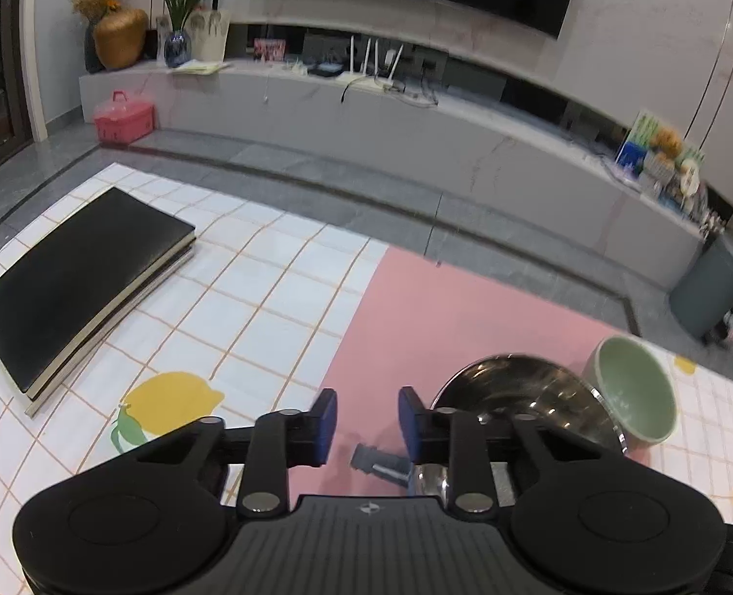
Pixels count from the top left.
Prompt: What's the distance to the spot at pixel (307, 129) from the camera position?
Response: 123.7cm.

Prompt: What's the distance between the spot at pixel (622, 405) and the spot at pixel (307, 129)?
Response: 129.8cm.

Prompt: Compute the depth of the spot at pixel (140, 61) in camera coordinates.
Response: 133.2cm.

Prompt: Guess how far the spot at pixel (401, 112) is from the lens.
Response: 110.7cm.

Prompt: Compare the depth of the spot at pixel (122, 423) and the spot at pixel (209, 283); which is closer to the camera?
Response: The spot at pixel (122, 423).

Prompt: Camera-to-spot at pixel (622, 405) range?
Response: 24.6cm.

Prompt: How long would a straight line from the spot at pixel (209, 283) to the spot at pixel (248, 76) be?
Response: 123.0cm.

